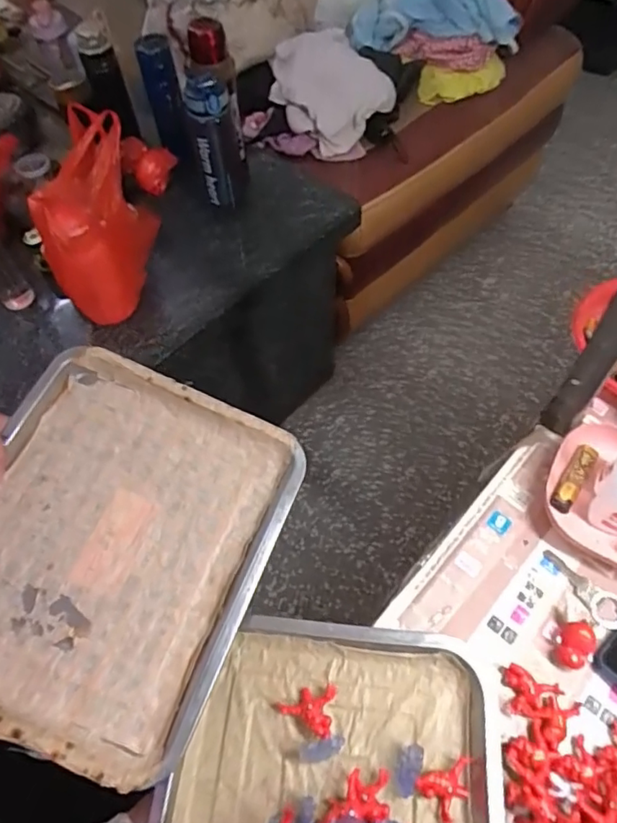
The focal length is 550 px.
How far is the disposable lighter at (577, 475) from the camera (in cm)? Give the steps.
Edge pixels: (592, 447), (555, 510)
Actual size ≈ 7.3 cm
Apparent size = sqrt((592 - 555)^2 + (510 - 447)^2) = 73 px
Depth = focal length * actual size / apparent size = 550 * 7.3 / 73 = 55.0 cm
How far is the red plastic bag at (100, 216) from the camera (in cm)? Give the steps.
Edge pixels: (68, 109), (141, 292)
Actual size ≈ 28.6 cm
Apparent size = sqrt((141 - 68)^2 + (292 - 109)^2) = 197 px
Depth = focal length * actual size / apparent size = 550 * 28.6 / 197 = 79.8 cm
